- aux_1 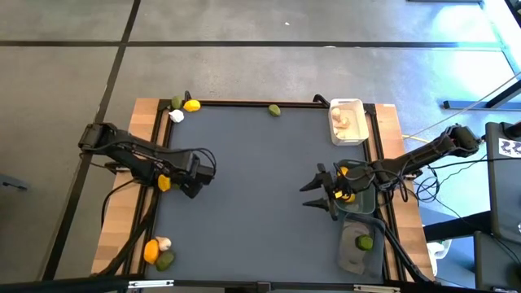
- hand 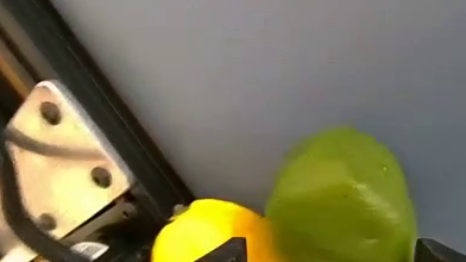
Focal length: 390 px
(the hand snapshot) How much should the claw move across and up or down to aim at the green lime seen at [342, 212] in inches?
right: 0.2 inches, up: 0.6 inches
